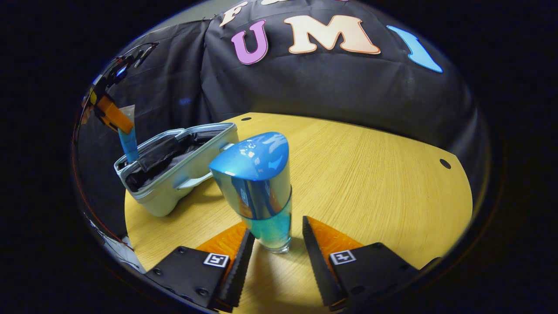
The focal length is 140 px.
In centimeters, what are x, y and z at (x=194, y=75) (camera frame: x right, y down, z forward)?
(-61.4, -71.8, 69.9)

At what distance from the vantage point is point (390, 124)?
38.1 centimetres

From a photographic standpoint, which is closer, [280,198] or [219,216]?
[280,198]

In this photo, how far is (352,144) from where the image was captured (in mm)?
336

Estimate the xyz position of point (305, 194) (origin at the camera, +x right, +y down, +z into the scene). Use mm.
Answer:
(41, 56, 208)

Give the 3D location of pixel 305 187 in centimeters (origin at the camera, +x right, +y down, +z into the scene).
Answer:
(4.4, 4.6, 22.2)

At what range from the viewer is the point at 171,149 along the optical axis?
0.348m

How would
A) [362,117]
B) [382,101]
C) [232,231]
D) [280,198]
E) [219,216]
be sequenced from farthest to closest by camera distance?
[362,117], [382,101], [219,216], [232,231], [280,198]

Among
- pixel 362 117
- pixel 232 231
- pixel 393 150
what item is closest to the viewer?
pixel 232 231

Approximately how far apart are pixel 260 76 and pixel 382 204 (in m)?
0.730

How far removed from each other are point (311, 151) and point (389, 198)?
8.28 inches

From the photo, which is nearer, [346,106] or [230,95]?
[346,106]

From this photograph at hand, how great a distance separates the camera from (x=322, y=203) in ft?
0.616

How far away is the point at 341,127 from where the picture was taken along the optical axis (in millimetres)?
452

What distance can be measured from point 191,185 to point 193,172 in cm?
3.5

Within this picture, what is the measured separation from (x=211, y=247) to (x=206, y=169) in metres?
0.210

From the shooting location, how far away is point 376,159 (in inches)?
10.28

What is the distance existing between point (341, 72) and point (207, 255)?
0.612 meters

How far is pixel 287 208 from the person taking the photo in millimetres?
82

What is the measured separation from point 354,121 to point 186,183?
572 mm

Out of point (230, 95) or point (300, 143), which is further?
point (230, 95)

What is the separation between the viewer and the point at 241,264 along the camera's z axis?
0.068 metres

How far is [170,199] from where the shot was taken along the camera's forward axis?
18.0 cm
